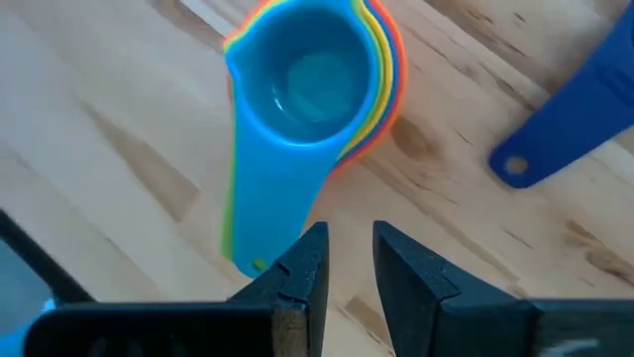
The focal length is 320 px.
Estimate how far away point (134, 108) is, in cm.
23.1
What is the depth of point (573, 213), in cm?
18.0
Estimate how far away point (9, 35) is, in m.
0.247
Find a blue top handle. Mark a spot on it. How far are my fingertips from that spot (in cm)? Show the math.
Where the fingertips would meet: at (353, 234), depth ≈ 10.9 cm
Blue top handle: at (586, 113), depth ≈ 15.7 cm
Forward = object depth - fingertip depth = 15.7 - 10.9 = 4.8 cm
Right of the fingertips ≈ 12.0 cm
Down from the fingertips ≈ -5.1 cm
Distance = √(forward² + right² + down²) = √(4.8² + 12.0² + (-5.1)²) = 13.9 cm
